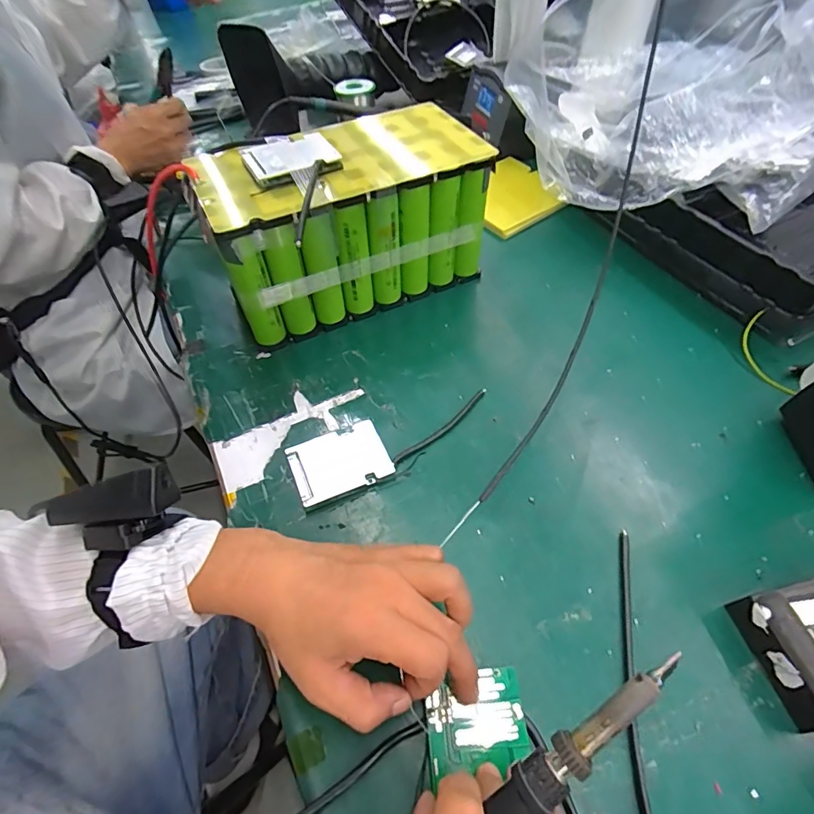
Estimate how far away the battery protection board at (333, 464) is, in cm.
40.6
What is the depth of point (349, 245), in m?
0.432
